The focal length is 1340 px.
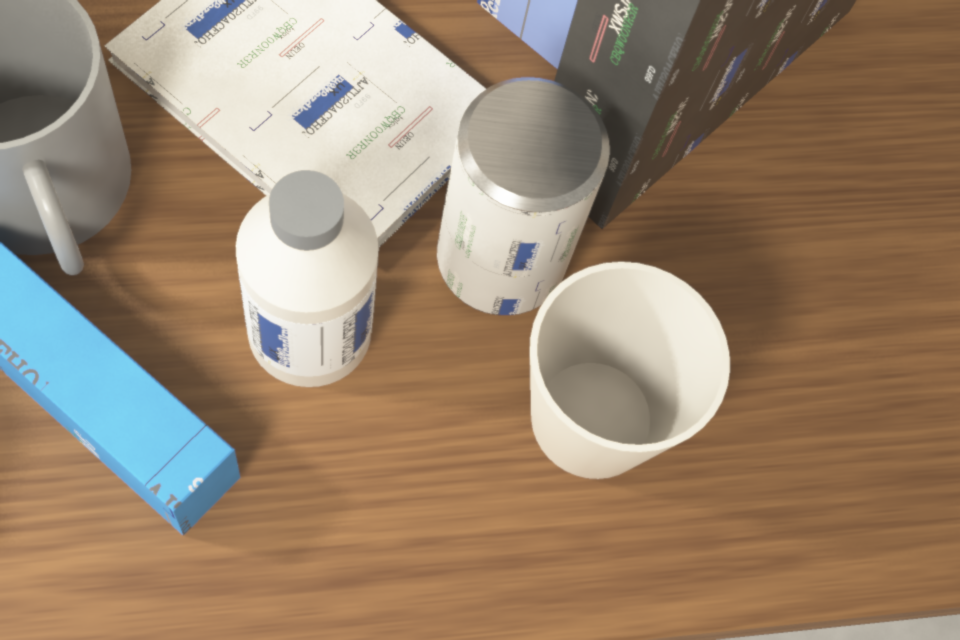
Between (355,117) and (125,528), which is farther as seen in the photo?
(355,117)

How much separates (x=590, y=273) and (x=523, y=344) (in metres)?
0.09

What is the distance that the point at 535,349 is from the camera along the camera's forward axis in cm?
57.4

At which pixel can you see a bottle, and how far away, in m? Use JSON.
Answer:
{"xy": [308, 280], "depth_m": 0.554}

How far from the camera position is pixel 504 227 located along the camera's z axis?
583 mm

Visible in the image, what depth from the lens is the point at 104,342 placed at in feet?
1.96

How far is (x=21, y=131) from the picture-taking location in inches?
26.79

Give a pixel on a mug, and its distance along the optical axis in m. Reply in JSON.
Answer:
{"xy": [64, 148], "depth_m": 0.589}

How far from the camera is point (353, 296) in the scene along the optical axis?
56.8 centimetres

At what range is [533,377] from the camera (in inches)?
22.59

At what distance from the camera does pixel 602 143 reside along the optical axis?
0.58m

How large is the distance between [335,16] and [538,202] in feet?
0.70

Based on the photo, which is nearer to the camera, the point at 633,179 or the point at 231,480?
the point at 231,480

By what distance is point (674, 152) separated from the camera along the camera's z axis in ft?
2.27

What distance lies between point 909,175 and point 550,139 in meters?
0.26

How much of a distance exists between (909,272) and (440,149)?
255mm

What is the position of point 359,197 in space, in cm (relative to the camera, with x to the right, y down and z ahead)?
(-6.1, -6.2, 67.5)

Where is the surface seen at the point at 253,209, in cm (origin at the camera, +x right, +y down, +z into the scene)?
(-9.7, -4.7, 57.6)

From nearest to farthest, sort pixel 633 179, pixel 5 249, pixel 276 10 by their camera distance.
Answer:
pixel 5 249 → pixel 633 179 → pixel 276 10
